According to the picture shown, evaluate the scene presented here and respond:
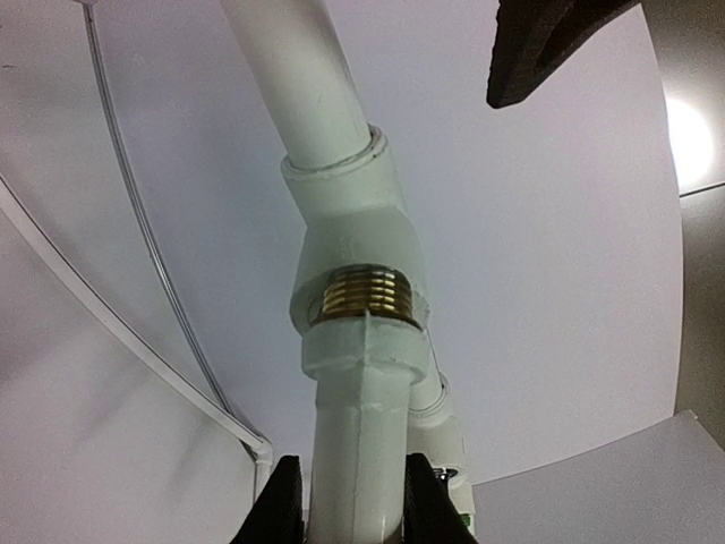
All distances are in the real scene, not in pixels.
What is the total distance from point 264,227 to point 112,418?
14.14 inches

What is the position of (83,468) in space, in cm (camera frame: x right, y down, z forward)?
(-30.4, 21.9, 32.6)

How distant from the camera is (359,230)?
10.4cm

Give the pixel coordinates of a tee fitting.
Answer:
(352, 227)

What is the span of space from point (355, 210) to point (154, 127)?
592 mm

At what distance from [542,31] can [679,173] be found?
2.329 ft

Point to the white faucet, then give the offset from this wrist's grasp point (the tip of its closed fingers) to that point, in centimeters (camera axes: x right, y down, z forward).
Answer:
[357,443], offset (-0.2, -1.9, -2.6)

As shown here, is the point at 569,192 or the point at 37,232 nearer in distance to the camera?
the point at 37,232

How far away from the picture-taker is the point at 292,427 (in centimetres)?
72.2

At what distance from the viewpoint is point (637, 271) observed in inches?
22.49

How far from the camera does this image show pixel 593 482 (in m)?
0.617

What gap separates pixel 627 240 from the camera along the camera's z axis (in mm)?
557

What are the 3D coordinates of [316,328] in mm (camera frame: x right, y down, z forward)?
(-8, 12, 82)

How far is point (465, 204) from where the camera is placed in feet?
1.849

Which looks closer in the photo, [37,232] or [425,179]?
[37,232]

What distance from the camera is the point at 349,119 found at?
0.102 m

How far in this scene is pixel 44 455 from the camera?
283 millimetres

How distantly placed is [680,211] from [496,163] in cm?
38.5

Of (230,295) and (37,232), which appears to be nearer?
(37,232)
